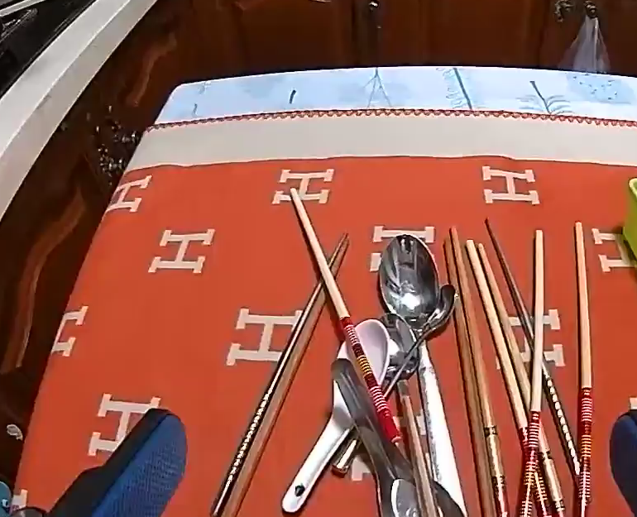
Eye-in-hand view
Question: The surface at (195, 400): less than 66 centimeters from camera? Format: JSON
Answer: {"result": true}

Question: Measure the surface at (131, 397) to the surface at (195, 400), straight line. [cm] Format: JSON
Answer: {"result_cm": 4.8}

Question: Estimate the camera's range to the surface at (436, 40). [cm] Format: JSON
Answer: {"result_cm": 88.7}

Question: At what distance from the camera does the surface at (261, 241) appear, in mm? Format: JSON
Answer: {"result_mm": 399}

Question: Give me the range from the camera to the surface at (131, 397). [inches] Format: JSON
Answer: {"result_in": 12.7}

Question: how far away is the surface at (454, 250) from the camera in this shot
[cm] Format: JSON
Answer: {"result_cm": 36.3}

